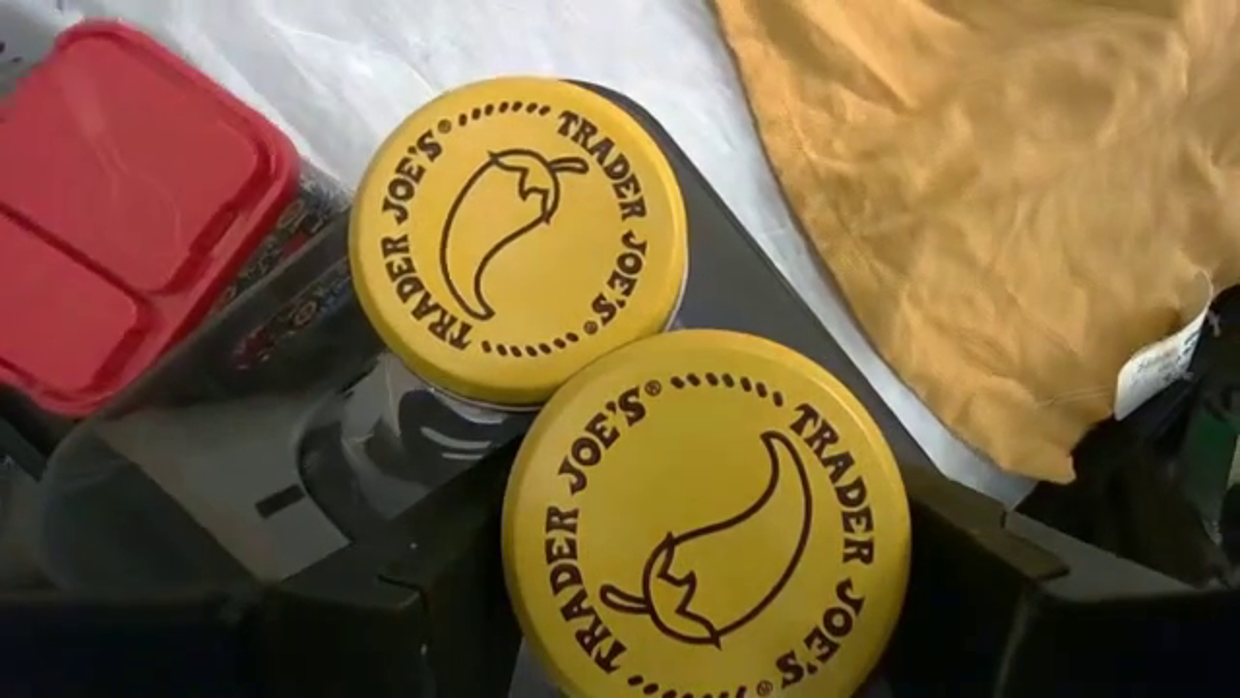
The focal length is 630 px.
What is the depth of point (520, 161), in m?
0.091
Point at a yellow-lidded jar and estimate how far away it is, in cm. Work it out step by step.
Position in the image: (708, 507)
Endpoints: (504, 513), (907, 513)
Span in pixels = 907 − 504 = 403 px
Actual span ≈ 4.9 cm
Distance = focal length × actual span ÷ span in pixels = 630 × 4.9 ÷ 403 = 7.7 cm
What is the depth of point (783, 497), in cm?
7.8
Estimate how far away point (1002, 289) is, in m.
0.217
